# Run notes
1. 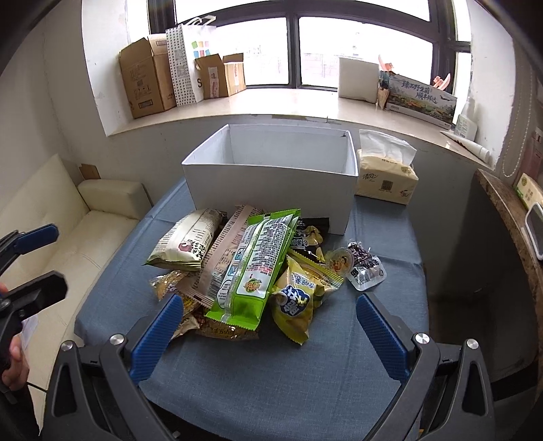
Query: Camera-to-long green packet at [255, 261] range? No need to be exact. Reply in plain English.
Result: Estimated at 23 cm.
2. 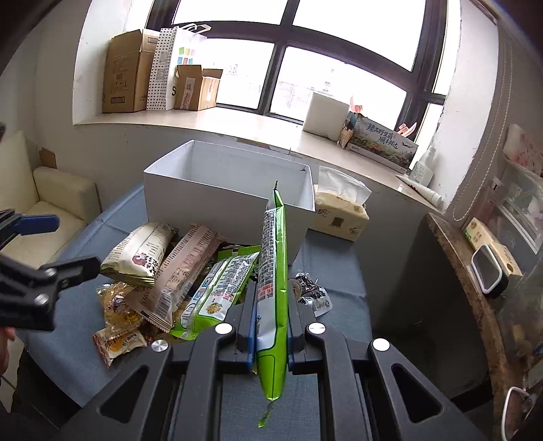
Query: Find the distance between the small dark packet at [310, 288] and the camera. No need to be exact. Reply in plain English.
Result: It's roughly 32 cm from the lens.
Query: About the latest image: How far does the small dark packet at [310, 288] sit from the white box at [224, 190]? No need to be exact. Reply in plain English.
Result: Somewhere around 20 cm.
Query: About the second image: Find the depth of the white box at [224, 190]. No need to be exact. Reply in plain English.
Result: Somewhere near 30 cm.
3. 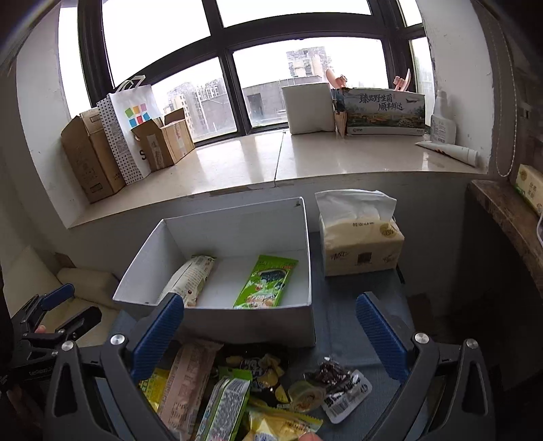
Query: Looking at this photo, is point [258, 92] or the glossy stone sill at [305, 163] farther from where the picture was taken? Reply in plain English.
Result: Point [258, 92] is the more distant one.
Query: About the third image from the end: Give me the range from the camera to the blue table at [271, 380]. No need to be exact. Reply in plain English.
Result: The camera is 21 cm from the blue table at [271, 380].
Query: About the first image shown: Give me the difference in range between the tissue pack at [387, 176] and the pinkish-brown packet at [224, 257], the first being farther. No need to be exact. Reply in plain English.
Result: Approximately 10 cm.
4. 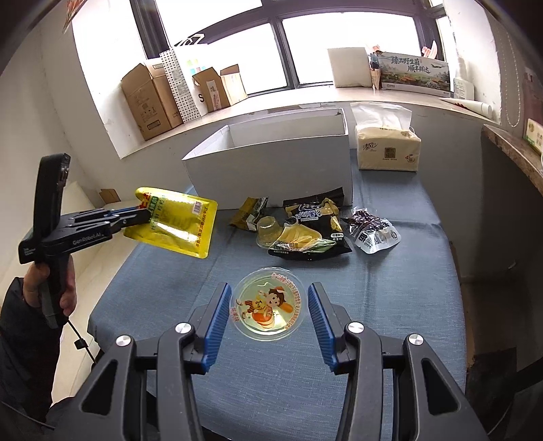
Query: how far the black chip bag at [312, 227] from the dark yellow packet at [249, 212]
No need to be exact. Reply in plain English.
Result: Estimated: 10 cm.
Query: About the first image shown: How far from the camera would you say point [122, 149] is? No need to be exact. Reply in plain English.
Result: Approximately 69 cm.
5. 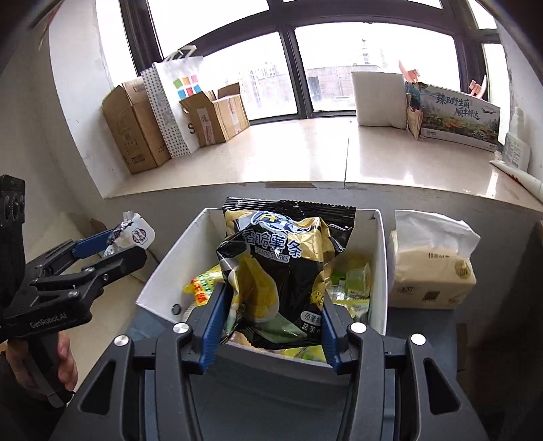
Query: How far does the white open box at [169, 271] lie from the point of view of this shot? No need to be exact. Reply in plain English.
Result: Depth: 31 cm.
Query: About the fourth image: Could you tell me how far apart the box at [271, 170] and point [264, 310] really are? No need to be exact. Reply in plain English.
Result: That's roughly 24 cm.
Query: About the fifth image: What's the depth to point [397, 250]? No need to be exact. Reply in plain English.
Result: About 25 cm from the camera.
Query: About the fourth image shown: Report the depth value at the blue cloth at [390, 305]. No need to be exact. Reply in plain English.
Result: Approximately 19 cm.
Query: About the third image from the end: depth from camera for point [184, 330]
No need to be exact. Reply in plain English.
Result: That's 26 cm.
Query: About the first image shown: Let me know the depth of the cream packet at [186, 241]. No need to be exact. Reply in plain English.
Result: About 25 cm.
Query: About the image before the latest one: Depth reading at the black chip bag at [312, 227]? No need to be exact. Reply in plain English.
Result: 27 cm or so.
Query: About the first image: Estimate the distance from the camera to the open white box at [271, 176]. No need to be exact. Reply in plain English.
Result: 30 cm from the camera.
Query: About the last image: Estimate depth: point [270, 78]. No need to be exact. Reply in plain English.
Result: That's 70 cm.
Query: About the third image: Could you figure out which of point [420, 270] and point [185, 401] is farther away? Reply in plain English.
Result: point [420, 270]
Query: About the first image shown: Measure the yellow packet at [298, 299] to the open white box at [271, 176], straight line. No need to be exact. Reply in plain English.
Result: approx 18 cm
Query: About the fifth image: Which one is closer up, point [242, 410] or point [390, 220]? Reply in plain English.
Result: Pretty sure it's point [242, 410].
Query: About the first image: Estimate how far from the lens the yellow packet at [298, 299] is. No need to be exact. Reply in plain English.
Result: Roughly 22 cm from the viewpoint.
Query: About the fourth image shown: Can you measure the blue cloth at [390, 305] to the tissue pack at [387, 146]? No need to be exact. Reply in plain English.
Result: Around 31 cm.
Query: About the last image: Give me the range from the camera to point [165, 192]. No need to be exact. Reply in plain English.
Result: Roughly 51 cm.
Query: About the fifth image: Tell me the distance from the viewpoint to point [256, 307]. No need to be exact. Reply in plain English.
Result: That's 10 cm.
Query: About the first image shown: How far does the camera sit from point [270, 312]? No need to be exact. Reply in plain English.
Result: Approximately 27 cm.
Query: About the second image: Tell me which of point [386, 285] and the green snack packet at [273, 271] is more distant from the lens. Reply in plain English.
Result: I'd go with point [386, 285].
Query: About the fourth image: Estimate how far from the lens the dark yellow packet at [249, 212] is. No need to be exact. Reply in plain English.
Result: It's about 32 cm away.
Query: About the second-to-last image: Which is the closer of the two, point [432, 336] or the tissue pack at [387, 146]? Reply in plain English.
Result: Point [432, 336] is nearer the lens.
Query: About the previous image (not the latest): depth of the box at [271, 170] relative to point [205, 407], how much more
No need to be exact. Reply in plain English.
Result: It's 16 cm farther away.
